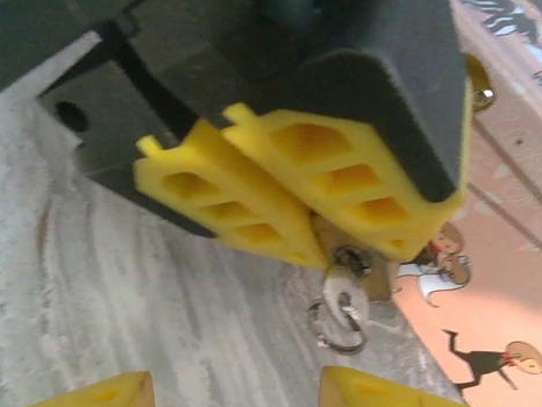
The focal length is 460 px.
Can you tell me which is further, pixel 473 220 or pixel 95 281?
pixel 473 220

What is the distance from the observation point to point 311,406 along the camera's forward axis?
5.56 inches

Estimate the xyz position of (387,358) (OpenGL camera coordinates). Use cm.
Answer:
(4.3, -5.8, -17.0)

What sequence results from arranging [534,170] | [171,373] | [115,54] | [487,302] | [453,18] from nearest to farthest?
[115,54] < [453,18] < [171,373] < [534,170] < [487,302]

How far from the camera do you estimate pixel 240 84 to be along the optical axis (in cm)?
5.5

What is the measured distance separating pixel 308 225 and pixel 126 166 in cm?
4.1

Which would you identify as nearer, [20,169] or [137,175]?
[137,175]

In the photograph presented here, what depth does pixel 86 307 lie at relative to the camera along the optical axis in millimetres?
120

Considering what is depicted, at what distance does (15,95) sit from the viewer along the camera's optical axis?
0.476ft

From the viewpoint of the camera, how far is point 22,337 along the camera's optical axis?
107 mm

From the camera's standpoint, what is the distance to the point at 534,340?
6.26 inches

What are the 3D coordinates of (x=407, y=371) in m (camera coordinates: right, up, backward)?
(0.051, -0.063, -0.172)

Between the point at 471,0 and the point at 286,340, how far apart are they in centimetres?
13.5

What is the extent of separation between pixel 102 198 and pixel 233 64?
0.339ft

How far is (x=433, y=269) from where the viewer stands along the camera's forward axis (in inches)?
6.92

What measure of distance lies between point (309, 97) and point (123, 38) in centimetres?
2.7

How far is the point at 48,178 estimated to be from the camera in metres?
0.135

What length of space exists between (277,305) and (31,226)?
82 mm

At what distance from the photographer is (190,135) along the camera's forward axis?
0.234 ft

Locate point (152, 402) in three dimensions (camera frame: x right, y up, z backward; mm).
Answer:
(-24, -41, -91)

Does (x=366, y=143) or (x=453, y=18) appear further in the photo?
(x=453, y=18)

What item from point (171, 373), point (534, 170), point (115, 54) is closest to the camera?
point (115, 54)
